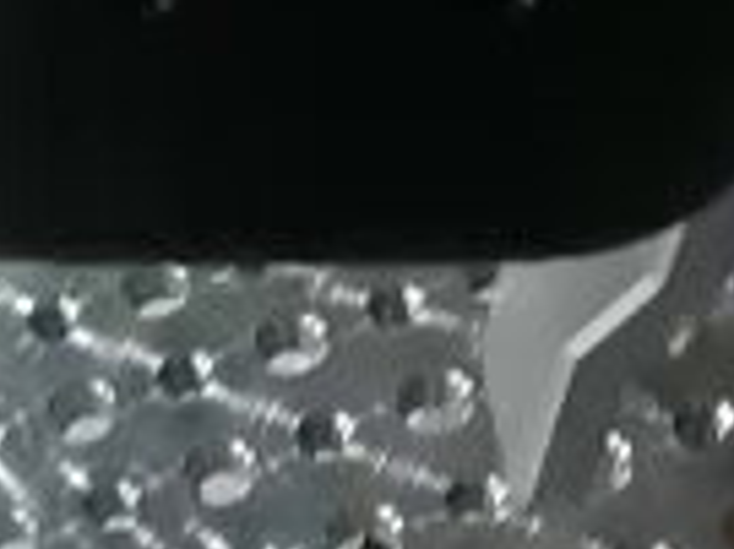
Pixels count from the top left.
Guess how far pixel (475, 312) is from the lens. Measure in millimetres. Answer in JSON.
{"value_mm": 216}

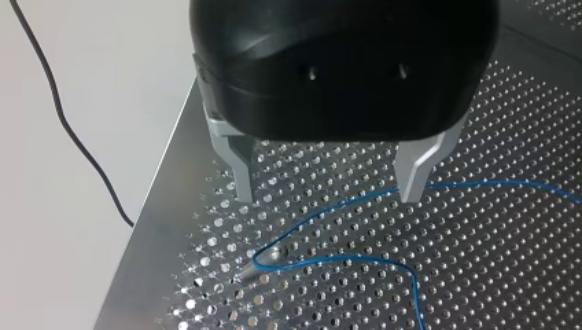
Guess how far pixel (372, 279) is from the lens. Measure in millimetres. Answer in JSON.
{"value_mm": 443}

